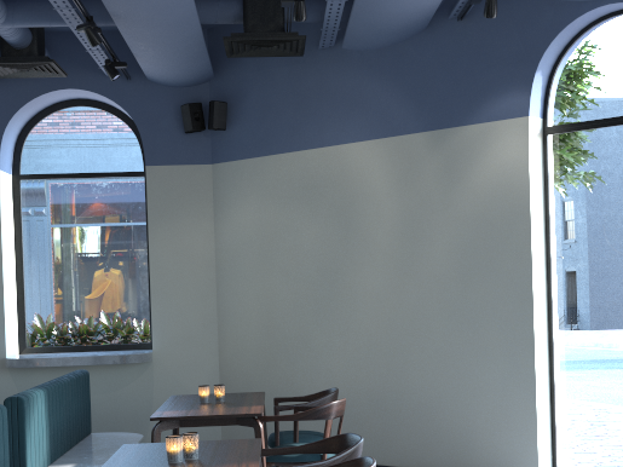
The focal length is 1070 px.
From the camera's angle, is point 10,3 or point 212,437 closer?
point 10,3

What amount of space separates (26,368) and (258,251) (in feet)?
7.75

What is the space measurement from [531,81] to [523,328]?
5.69 ft

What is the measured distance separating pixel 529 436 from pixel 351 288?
196 cm

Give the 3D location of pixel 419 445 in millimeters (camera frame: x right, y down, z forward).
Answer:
(829, 1635, 8155)

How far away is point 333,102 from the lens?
29.0 ft

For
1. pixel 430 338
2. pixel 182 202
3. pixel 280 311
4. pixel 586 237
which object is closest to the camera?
pixel 586 237

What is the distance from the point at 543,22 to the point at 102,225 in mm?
4727

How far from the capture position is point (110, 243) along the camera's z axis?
10.2 m

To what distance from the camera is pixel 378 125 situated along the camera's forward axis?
8.50m

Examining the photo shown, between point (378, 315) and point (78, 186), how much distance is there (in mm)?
3440

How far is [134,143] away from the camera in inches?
406

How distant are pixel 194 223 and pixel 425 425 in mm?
2989

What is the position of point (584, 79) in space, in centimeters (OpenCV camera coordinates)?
(191, -107, 751)

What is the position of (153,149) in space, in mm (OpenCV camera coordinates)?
(-1426, -751, 9806)

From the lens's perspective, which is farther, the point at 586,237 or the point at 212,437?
the point at 212,437

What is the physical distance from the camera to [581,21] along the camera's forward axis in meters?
7.39

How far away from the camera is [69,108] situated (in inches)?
405

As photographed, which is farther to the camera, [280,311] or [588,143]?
[280,311]

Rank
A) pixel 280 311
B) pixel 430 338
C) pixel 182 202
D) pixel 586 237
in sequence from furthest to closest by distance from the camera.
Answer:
pixel 182 202 > pixel 280 311 > pixel 430 338 > pixel 586 237

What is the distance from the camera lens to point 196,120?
382 inches

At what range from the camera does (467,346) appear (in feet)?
25.8

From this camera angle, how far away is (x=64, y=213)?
1025 centimetres
